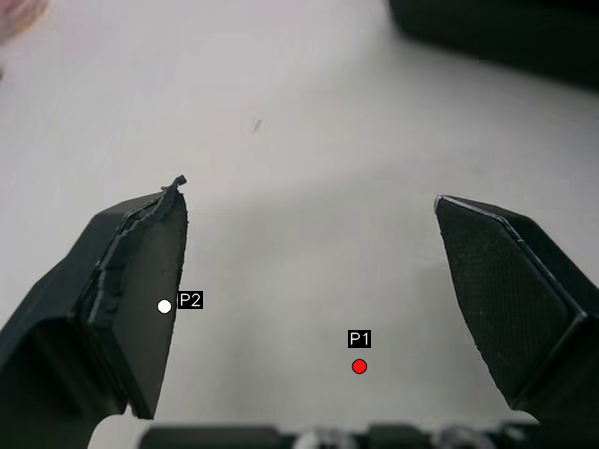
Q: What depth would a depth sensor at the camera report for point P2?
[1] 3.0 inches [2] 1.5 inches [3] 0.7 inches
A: 1
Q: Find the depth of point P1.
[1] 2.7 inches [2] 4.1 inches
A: 2
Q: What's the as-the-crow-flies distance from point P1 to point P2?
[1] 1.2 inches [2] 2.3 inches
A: 2
